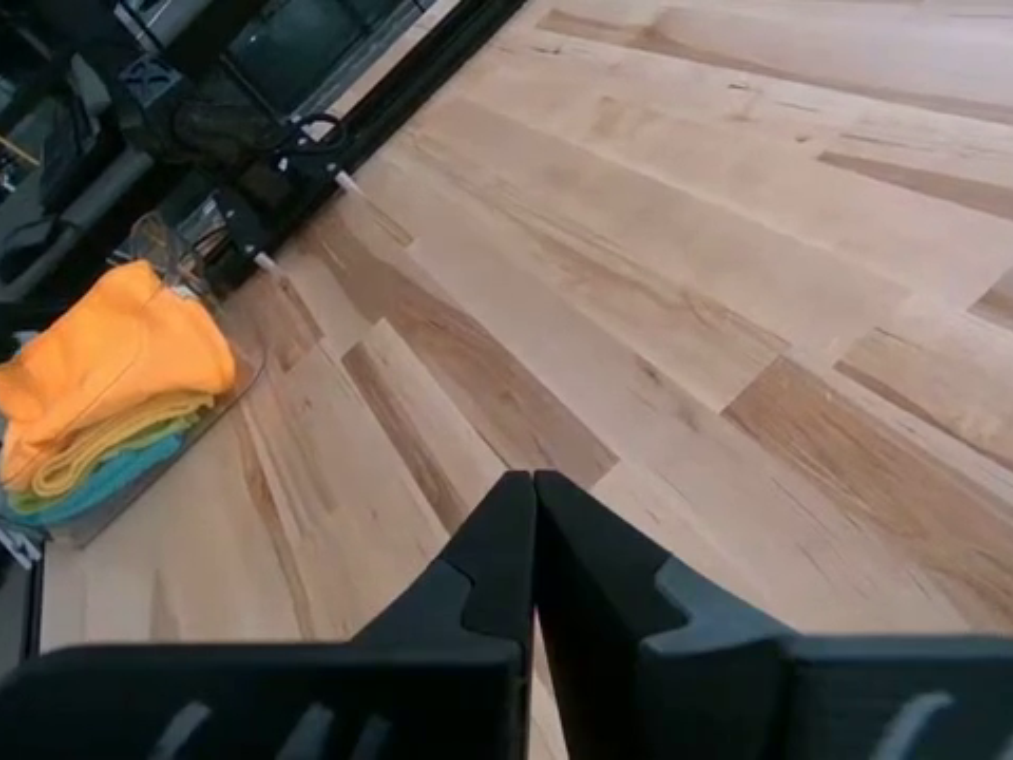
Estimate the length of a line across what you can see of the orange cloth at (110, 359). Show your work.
True size ≈ 17.4 cm
Edges: (2, 411), (206, 313)
Apparent size = sqrt((206 - 2)^2 + (411 - 313)^2) = 226 px
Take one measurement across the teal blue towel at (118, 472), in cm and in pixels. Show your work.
True size ≈ 13.0 cm
Edges: (33, 524), (179, 436)
Apparent size = sqrt((179 - 33)^2 + (524 - 436)^2) = 170 px
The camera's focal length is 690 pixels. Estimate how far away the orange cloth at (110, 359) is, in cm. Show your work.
Depth = focal length * true size / apparent size = 690 * 17.4 / 226 = 53.1 cm
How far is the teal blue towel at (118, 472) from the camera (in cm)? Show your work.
Depth = focal length * true size / apparent size = 690 * 13.0 / 170 = 52.8 cm
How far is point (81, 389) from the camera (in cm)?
50.6
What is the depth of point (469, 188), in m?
0.514
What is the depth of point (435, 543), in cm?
34.7
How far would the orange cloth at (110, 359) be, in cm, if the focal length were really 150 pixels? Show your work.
Depth = focal length * true size / apparent size = 150 * 17.4 / 226 = 11.5 cm
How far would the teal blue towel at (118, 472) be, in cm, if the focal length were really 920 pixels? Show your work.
Depth = focal length * true size / apparent size = 920 * 13.0 / 170 = 70.4 cm
